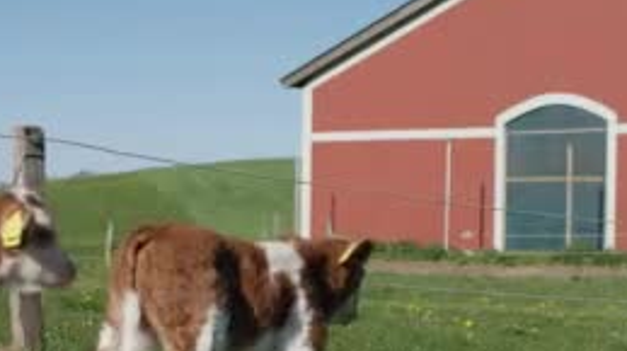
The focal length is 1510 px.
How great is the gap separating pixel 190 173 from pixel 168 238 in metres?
60.9

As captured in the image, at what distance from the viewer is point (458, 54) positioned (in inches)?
1564

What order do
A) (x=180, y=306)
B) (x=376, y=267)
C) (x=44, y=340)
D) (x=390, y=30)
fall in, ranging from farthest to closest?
(x=390, y=30) > (x=376, y=267) > (x=44, y=340) > (x=180, y=306)

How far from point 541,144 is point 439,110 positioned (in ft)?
10.2

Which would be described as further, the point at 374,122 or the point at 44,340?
the point at 374,122

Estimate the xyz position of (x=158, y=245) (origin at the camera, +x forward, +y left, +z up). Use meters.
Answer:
(7.23, 0.74, -0.34)

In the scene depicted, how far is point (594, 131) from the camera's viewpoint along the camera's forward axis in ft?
123

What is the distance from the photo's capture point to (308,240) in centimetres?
824

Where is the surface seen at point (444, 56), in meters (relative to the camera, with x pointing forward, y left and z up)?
(39.95, -3.41, 3.10)

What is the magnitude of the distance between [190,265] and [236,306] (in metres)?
0.36

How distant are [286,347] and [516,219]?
31234 millimetres

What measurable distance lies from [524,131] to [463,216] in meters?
2.71

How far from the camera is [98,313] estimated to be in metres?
16.2

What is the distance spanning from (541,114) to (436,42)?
3.65 m

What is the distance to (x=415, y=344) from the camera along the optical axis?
15682 mm

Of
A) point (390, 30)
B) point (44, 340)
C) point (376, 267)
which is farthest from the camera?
point (390, 30)

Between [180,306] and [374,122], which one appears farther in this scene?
[374,122]

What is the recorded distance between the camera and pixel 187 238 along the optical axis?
7300 millimetres

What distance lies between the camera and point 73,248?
36913 millimetres

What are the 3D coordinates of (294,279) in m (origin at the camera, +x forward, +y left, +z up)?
(7.75, 0.10, -0.53)

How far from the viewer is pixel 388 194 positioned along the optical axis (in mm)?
36297

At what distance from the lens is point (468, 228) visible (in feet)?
128

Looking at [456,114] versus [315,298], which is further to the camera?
[456,114]
